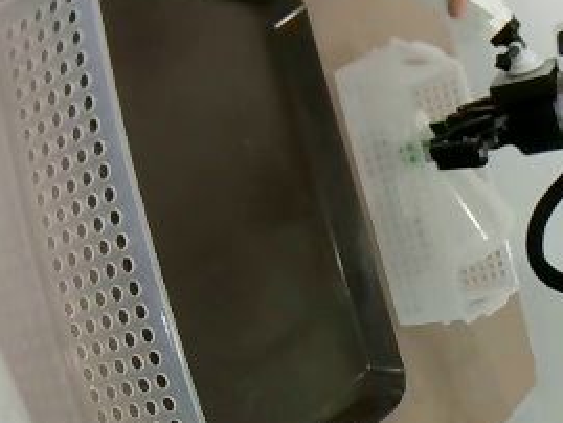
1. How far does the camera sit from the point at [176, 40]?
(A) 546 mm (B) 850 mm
(A)
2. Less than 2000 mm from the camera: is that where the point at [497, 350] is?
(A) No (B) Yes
(B)
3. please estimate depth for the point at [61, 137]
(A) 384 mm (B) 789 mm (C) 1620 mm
(A)
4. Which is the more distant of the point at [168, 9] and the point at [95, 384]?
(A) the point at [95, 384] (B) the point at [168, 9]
(B)
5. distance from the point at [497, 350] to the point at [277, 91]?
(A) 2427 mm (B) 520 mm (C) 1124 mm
(B)
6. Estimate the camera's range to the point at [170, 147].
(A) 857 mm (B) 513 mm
(B)
